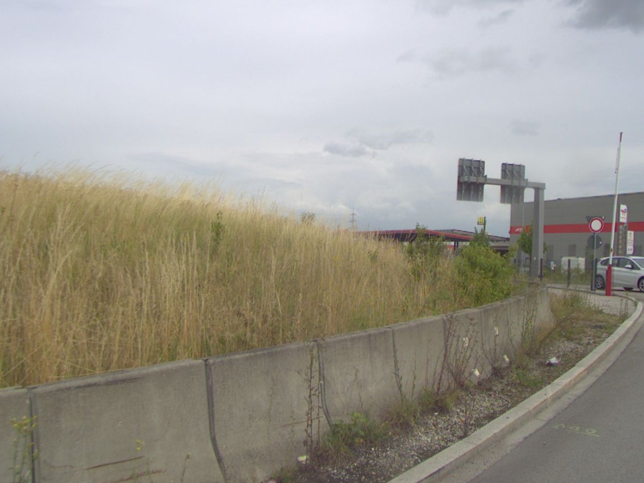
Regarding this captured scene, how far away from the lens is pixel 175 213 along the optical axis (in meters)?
9.22

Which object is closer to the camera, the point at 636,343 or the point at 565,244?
the point at 636,343

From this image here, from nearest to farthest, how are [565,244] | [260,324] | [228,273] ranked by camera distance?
1. [260,324]
2. [228,273]
3. [565,244]

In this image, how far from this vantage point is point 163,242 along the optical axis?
7.71 metres

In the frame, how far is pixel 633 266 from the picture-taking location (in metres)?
23.1

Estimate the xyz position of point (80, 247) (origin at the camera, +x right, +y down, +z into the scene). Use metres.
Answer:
(-2.57, 0.06, 5.51)

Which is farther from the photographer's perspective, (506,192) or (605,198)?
(605,198)

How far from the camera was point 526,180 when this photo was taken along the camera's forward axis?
131ft

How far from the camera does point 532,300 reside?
7.78 meters

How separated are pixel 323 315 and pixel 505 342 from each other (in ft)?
8.33

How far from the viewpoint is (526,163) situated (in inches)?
1604

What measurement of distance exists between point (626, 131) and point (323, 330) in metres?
18.2

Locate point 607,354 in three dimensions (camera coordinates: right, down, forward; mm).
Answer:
(4050, 1554, 7389)

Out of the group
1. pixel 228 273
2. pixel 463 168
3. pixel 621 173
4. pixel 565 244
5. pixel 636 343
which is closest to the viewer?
pixel 228 273

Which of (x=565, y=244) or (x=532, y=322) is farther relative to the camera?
(x=565, y=244)

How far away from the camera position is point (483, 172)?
39.2 meters

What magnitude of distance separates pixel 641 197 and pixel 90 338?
6334 centimetres

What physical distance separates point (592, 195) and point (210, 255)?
207ft

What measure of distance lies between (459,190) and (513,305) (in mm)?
33048

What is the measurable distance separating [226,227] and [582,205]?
6197 centimetres

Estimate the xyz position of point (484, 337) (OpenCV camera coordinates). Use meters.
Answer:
(1.95, 1.11, 6.25)

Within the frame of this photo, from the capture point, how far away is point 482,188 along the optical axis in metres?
39.3

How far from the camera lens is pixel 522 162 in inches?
1604
